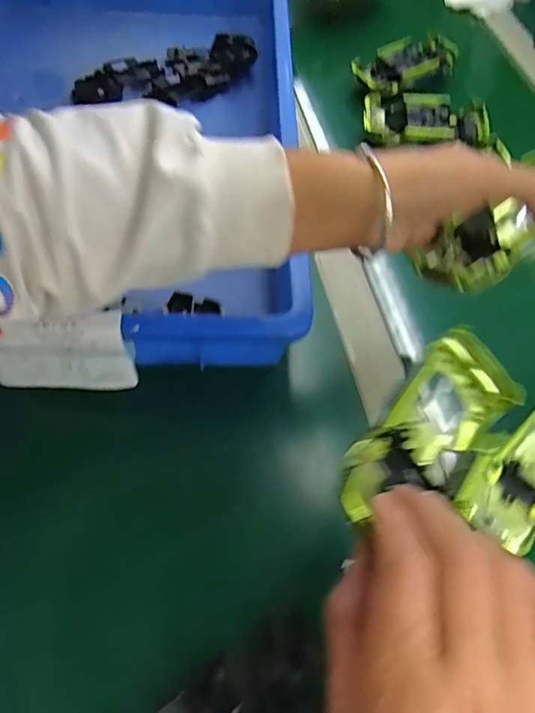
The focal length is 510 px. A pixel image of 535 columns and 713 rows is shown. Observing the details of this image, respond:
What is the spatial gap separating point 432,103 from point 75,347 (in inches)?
18.16

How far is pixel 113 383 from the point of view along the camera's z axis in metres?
0.36

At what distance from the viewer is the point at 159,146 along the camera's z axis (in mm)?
243

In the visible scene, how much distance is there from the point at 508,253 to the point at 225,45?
452 millimetres

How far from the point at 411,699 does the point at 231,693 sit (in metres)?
0.17

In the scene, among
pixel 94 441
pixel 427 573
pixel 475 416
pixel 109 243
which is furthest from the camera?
pixel 94 441

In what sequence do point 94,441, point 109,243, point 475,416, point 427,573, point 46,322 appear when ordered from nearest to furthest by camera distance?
point 427,573 → point 109,243 → point 475,416 → point 46,322 → point 94,441

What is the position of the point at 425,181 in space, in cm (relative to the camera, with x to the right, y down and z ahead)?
(8.7, -9.6, 28.0)

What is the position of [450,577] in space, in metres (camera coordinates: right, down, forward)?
(0.061, 0.073, 0.168)

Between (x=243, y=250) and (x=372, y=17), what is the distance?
2.024 ft

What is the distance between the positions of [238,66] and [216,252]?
1.289 ft

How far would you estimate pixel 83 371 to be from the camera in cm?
35.1

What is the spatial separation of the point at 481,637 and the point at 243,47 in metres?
0.59

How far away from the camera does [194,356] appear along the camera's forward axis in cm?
37.5

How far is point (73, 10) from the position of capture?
642 mm

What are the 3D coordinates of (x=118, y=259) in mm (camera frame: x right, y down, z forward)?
(-75, -49, 254)

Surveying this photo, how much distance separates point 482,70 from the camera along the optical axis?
839 millimetres

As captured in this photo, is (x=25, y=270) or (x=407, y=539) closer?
(x=407, y=539)

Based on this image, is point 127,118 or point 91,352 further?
point 91,352

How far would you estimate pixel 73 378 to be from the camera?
1.168ft

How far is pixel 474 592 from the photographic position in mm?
166

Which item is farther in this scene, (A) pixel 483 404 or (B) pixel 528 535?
(B) pixel 528 535

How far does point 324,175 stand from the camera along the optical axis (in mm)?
264
